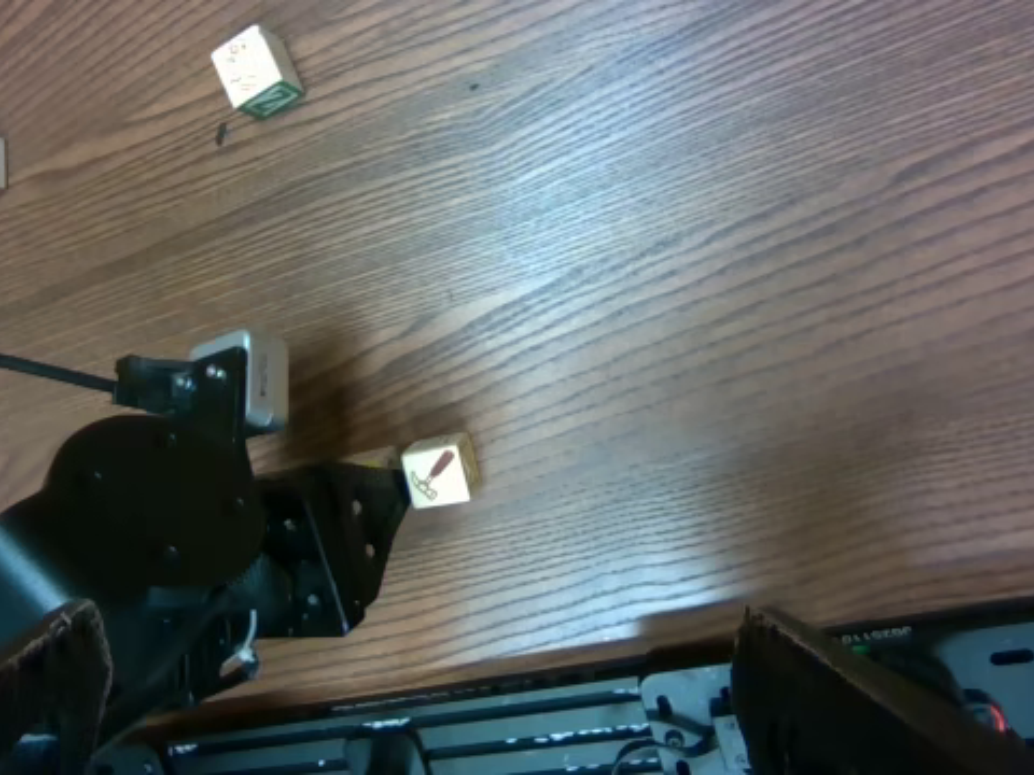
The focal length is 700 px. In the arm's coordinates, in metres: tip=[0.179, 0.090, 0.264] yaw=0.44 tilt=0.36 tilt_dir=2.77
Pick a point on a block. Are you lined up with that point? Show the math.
Block: pixel (253, 61)
Spot straight below the gripper: (555, 364)
Offset right in the image ≈ -0.151 m
Offset up in the image ≈ 0.149 m
Image right, in the arm's axes = (cos(yaw), sin(yaw)) = (cos(0.44), sin(0.44)) = (0.905, 0.426)
Image up, in the arm's axes = (-sin(yaw), cos(yaw)) = (-0.426, 0.905)
Move = offset right · image right + offset up · image up = -0.151 · (0.905, 0.426) + 0.149 · (-0.426, 0.905) = (-0.200, 0.071) m
Target = tip + move = (0.179, 0.090) + (-0.200, 0.071) = (-0.021, 0.161) m
Length of the move = √((-0.200)² + 0.071²) = 0.212 m
Lined up (within 0.02 m)? 0.212 ≥ 0.02, so no
